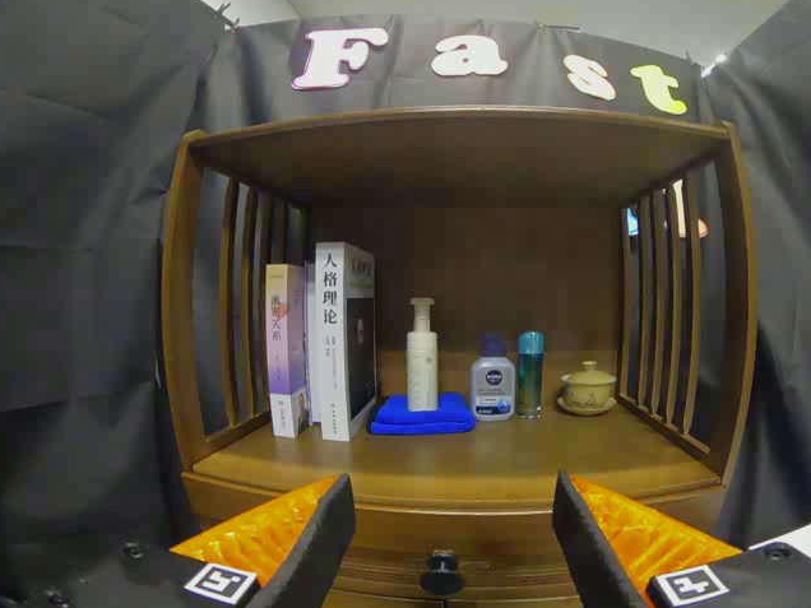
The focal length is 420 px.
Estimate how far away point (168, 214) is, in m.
0.327
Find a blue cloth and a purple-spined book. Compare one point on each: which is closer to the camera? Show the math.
Blue cloth: at (401, 422), depth ≈ 50.6 cm
Purple-spined book: at (282, 295), depth ≈ 45.9 cm
Comparison: 45.9 < 50.6
Closer to the camera: purple-spined book
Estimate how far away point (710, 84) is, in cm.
113.8
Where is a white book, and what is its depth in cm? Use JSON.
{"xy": [344, 265], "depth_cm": 47.2}
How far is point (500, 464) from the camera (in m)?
0.414
